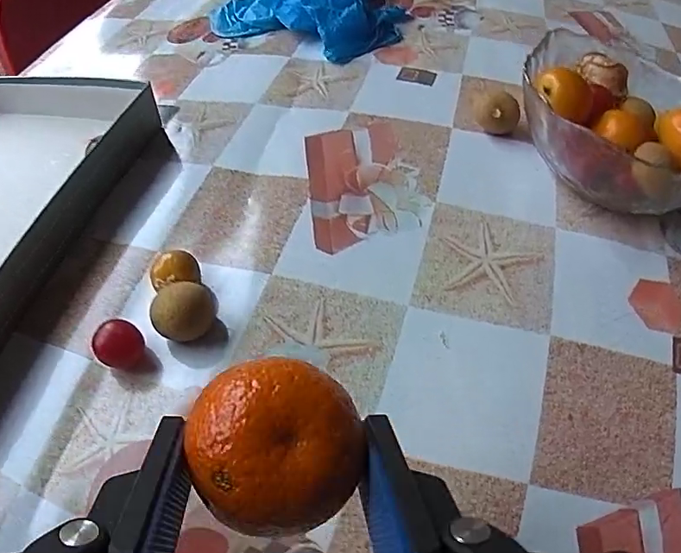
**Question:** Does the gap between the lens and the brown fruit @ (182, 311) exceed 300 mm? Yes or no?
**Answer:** No

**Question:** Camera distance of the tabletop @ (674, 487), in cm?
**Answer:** 16.6 cm

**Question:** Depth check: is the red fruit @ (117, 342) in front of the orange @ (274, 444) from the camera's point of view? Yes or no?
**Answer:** No

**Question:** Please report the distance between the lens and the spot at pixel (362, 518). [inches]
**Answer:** 6.8 in

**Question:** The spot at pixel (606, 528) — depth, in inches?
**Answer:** 6.3 in

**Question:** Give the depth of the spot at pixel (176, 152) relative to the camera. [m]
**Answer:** 0.303 m

